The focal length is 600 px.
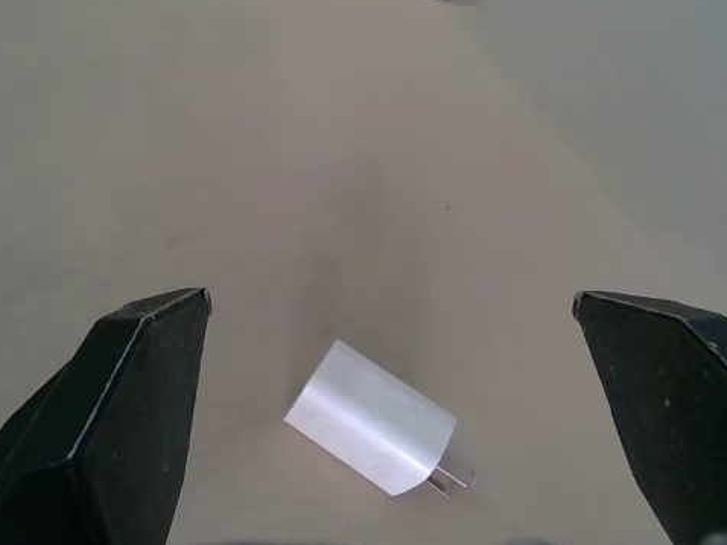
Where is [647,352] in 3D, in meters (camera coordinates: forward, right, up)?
(0.083, 0.038, -0.011)

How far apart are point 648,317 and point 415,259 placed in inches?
7.02

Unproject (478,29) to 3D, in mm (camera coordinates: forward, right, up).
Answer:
(366, 71, 150)

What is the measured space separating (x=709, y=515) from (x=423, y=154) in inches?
9.43

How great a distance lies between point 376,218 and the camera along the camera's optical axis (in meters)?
0.264

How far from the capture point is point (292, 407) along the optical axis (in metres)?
0.197

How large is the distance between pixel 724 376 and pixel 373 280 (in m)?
0.181

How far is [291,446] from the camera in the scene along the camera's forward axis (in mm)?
203

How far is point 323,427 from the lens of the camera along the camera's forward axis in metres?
0.195

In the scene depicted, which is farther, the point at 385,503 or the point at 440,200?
the point at 440,200

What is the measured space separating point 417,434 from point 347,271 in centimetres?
7.9

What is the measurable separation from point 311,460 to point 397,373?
4.6 cm

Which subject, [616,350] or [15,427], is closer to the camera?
[15,427]

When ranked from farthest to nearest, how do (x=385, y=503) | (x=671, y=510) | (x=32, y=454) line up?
(x=385, y=503)
(x=671, y=510)
(x=32, y=454)

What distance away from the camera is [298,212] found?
25.1cm

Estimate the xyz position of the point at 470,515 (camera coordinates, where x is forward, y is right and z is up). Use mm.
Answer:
(208, 36, -83)

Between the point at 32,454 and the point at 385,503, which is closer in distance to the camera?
the point at 32,454

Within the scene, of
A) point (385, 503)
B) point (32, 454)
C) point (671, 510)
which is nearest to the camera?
point (32, 454)

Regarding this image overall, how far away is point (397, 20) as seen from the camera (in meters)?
0.343

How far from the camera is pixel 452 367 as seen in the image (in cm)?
23.2

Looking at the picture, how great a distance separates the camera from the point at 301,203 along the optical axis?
0.833 feet

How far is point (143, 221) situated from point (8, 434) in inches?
6.86

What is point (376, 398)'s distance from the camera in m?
0.187
